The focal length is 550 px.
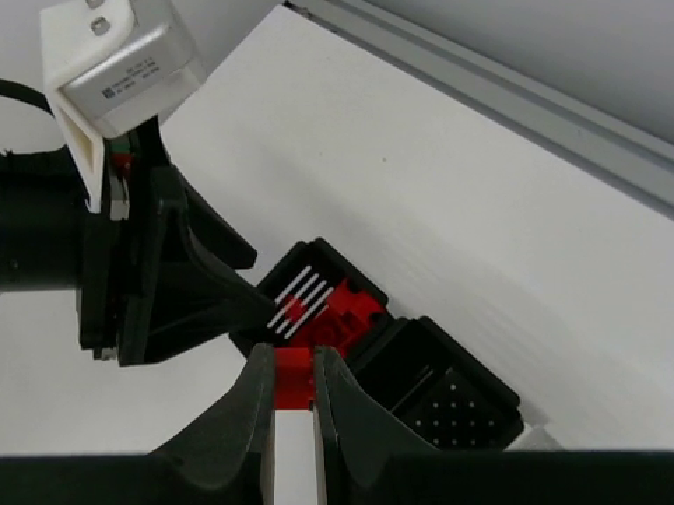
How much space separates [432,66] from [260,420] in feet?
1.595

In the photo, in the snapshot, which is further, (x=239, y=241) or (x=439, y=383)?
(x=439, y=383)

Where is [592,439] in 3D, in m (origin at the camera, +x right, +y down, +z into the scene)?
(0.156, 0.115, 0.339)

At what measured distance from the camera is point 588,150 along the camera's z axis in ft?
1.402

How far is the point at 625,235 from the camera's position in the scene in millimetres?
386

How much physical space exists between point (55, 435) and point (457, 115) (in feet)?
1.550

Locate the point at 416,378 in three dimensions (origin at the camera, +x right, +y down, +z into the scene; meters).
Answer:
(0.052, 0.084, 0.367)

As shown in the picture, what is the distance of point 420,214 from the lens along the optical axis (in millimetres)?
454

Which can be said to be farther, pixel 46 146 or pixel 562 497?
pixel 46 146

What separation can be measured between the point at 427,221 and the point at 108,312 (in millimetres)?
281

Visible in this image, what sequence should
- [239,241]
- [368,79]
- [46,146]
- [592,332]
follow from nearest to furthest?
[239,241] → [592,332] → [368,79] → [46,146]

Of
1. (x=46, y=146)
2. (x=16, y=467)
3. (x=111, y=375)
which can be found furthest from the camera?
(x=46, y=146)

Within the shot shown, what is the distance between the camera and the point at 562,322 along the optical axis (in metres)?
0.376

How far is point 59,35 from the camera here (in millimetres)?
169

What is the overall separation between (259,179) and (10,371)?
338mm

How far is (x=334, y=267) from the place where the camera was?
14.83 inches

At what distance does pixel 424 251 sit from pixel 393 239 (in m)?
0.029

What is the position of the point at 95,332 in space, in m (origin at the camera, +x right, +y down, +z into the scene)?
(-0.105, 0.035, 0.232)

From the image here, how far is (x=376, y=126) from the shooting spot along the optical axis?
1.678ft

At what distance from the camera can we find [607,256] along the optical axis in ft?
1.261

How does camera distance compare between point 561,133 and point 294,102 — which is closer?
point 561,133

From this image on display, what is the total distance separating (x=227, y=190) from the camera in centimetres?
55.0

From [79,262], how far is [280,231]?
28.9 cm
